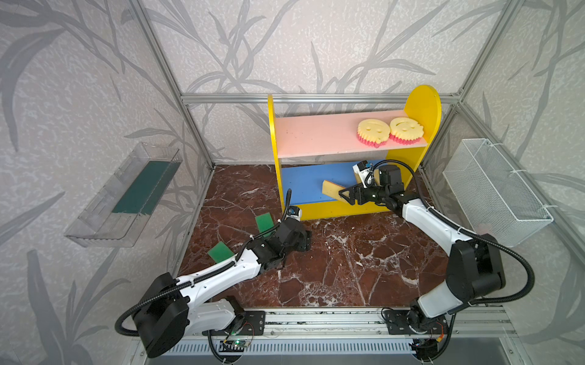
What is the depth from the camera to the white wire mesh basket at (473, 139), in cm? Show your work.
Edges: (460, 140), (486, 138)
Real span ≈ 9.7 cm
Apparent span = √((486 - 460)² + (140 - 138)²) = 26 px
Focal length ≈ 220 px
Depth = focal length · real span / apparent span = 220 · 9.7 / 26 = 82.1 cm
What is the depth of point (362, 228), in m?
0.990
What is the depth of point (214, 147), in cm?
119.2
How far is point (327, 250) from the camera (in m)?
0.922
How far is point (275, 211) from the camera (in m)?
1.044
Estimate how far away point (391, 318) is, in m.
0.754
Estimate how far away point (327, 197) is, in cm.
90.9
